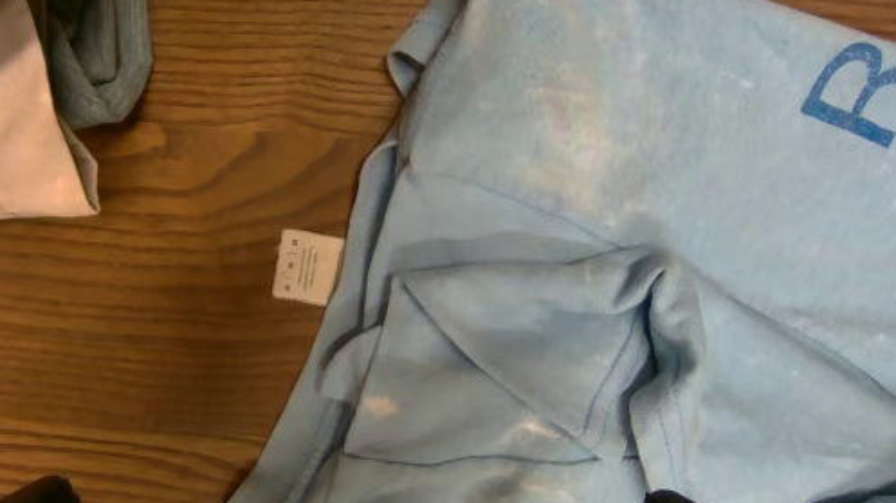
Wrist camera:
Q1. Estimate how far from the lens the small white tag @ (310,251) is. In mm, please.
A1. 224 mm

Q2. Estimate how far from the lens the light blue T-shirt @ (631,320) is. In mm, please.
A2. 202 mm

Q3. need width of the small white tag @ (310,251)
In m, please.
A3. 0.022 m

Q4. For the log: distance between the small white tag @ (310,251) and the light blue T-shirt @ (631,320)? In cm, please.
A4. 11.8 cm

